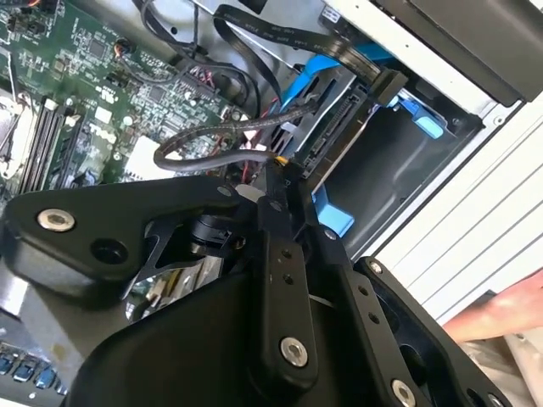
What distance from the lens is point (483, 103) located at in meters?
0.158

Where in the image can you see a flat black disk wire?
[280,33]

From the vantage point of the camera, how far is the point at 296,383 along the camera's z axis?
62 millimetres

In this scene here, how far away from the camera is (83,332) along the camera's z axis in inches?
2.55

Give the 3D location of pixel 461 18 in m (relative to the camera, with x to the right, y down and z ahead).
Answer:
(0.081, -0.078, 0.141)

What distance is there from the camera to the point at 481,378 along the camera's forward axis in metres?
0.084

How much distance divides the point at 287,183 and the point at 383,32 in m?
0.079

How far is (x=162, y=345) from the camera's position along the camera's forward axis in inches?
2.48

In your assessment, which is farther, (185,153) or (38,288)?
(185,153)

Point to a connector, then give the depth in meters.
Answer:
(380,84), 0.133 meters

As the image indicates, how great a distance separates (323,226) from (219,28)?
12.9cm

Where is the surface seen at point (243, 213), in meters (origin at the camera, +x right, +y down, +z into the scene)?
(-0.009, 0.004, 0.118)

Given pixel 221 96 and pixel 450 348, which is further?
pixel 221 96

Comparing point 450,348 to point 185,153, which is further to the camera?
point 185,153

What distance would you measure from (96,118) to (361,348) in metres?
0.328

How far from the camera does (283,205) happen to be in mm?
131

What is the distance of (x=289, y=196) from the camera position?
0.156m

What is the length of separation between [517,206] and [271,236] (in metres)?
0.395

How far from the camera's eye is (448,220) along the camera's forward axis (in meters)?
0.392
